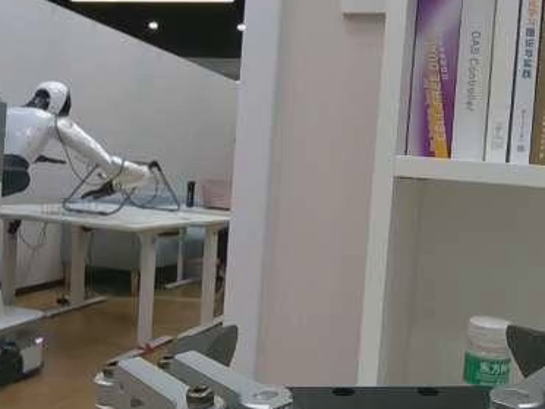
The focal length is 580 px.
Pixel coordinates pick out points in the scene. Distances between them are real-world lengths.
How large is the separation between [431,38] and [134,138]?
15.882ft

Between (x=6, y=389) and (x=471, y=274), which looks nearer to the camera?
(x=471, y=274)

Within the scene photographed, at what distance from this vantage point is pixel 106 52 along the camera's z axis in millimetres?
4848

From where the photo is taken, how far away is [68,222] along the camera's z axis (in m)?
3.141

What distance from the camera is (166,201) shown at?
13.018 ft

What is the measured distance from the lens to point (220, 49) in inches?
272.34

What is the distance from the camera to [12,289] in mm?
3635

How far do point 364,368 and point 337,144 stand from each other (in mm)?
344

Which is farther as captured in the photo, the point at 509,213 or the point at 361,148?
the point at 361,148

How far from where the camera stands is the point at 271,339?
32.01 inches

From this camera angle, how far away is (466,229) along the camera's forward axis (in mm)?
701

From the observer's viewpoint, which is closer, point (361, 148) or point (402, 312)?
point (402, 312)

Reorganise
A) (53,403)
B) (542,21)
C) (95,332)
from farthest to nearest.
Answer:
(95,332) → (53,403) → (542,21)

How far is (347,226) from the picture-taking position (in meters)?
0.766

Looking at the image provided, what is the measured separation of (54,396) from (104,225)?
0.870m

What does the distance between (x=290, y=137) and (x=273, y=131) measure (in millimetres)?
25

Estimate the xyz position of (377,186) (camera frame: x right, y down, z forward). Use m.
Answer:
(0.092, -0.016, 0.500)

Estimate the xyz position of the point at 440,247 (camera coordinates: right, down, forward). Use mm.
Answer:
(212, 54, 712)

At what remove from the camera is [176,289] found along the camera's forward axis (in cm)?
467.8

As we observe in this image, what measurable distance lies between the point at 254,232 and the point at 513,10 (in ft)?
1.458

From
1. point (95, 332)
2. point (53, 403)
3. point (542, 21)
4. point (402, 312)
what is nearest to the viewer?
point (542, 21)

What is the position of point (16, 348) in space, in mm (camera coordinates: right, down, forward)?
(-1107, 627, 2661)

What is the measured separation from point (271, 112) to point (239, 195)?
4.90 inches
